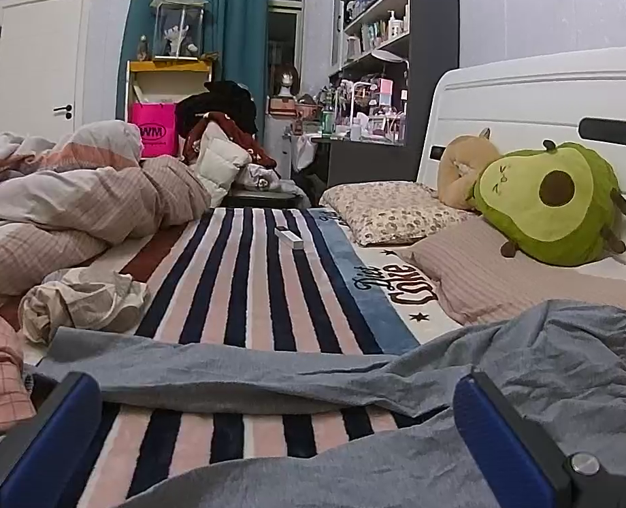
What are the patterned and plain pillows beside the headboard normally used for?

Supporting the head during sleep

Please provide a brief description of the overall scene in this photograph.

The photograph shows a lived-in bedroom, with an unmade bed covered in rumpled bedding, cloth and pillows. Plush items rest near the headboard, while clothing, shelves and a cluttered desk are visible in the background. Two dark blue gripper fingers appear at the lower edges of the view.

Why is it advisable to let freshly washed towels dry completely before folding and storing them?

Drying towels completely helps to prevent mildew and musty odours from developing in storage.

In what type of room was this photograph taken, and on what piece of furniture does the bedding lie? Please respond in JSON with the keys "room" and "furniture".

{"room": "bedroom", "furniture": "bed"}

Guess how far the white headboard at column 621, row 101 is from the lens.

73.5 cm

